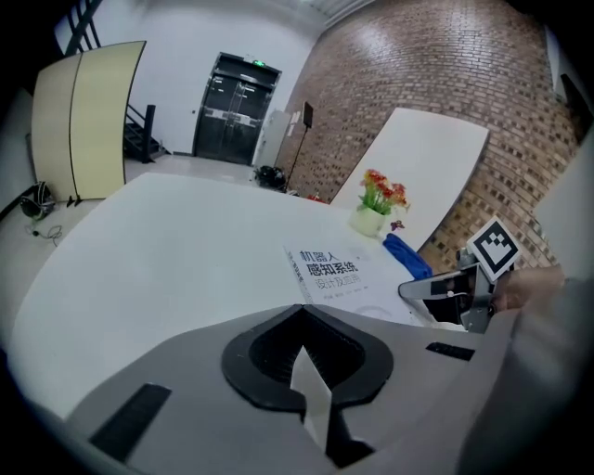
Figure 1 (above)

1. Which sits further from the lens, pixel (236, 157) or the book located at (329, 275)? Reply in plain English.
Pixel (236, 157) is the more distant one.
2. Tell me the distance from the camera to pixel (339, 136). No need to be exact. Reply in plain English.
The depth is 1.7 m.
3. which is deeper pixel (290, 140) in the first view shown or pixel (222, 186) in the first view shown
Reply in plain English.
It would be pixel (290, 140) in the first view shown.
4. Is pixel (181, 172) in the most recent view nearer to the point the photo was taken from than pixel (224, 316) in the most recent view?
no
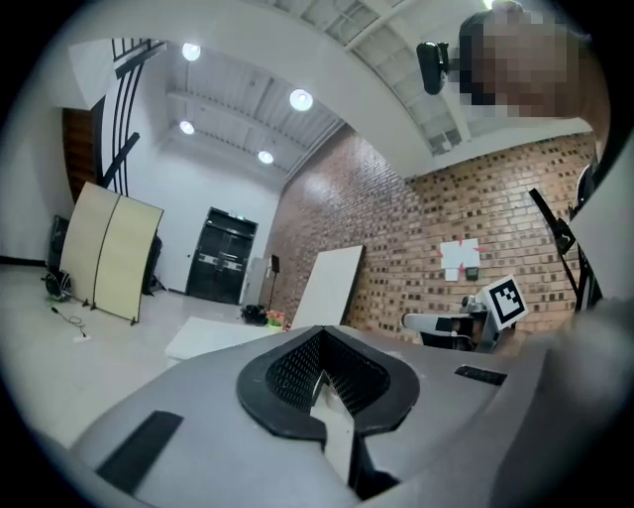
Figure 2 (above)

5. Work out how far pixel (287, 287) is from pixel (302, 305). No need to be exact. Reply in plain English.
approx 1.2 m
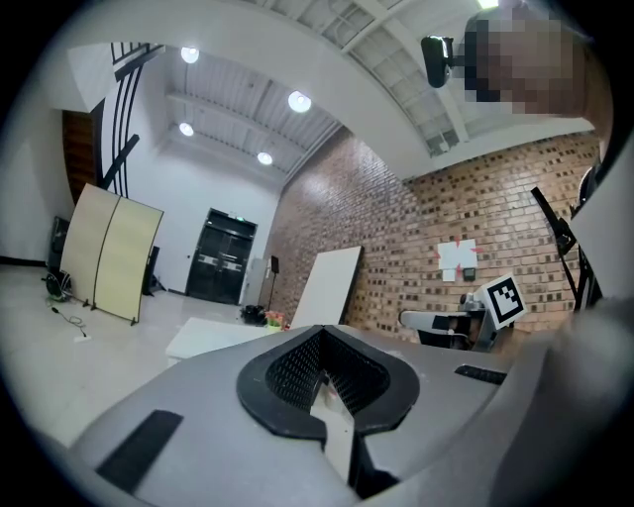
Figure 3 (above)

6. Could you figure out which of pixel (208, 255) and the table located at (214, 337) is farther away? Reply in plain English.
pixel (208, 255)
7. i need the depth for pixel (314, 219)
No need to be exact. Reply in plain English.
Roughly 3.0 m from the viewpoint.
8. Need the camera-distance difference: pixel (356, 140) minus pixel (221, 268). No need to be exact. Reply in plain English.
Close to -2.3 m.
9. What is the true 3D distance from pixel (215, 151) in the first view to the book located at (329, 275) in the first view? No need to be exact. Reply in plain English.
Around 5.1 m, point to point.
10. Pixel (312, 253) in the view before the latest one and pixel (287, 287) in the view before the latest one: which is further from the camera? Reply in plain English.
Pixel (287, 287) in the view before the latest one sits farther back.
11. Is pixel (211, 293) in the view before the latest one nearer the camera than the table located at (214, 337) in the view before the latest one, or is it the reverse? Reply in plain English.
That would be the table located at (214, 337) in the view before the latest one.
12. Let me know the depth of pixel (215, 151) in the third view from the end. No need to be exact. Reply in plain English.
Pixel (215, 151) in the third view from the end sits about 3.6 m away.
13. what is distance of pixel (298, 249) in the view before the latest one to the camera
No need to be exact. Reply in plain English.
Pixel (298, 249) in the view before the latest one sits about 3.2 m away.
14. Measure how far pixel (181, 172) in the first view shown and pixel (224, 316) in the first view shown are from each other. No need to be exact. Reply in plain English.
About 3.4 m, straight-line.
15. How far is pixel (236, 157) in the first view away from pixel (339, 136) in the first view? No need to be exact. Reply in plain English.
Just about 3.7 m.
